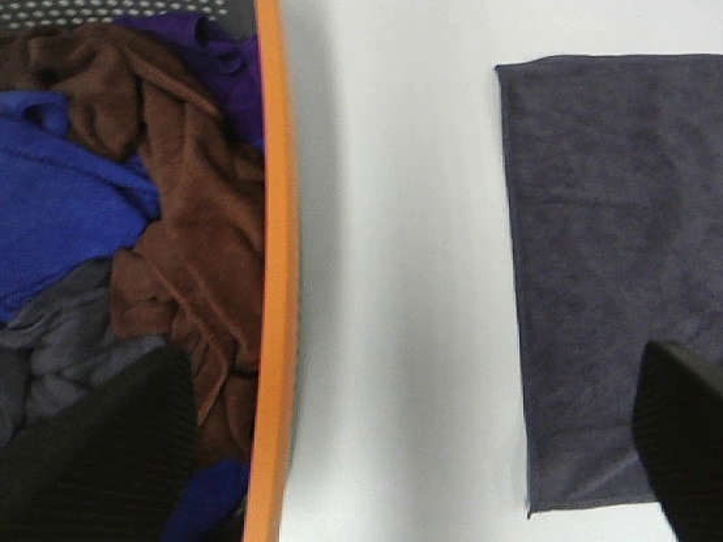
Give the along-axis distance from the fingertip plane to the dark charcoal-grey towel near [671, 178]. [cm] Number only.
37

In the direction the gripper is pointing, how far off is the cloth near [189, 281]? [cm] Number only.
23

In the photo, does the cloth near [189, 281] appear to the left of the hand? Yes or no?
yes

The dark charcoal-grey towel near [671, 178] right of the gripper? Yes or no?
yes

